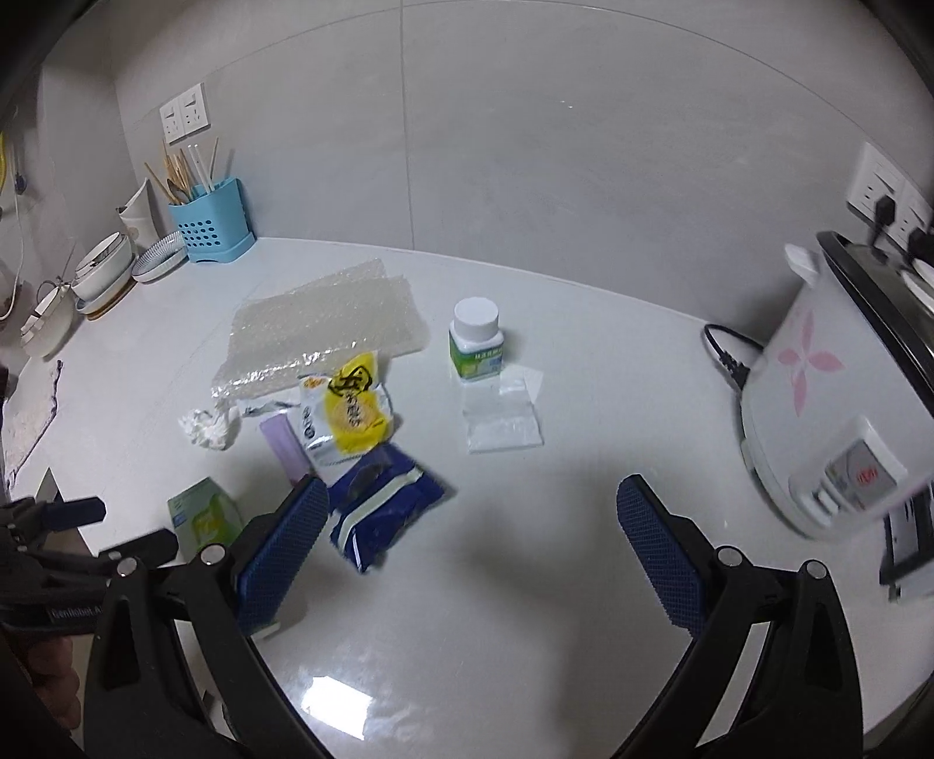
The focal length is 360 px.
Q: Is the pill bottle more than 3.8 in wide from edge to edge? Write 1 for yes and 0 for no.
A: 0
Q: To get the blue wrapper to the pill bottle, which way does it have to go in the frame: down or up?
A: up
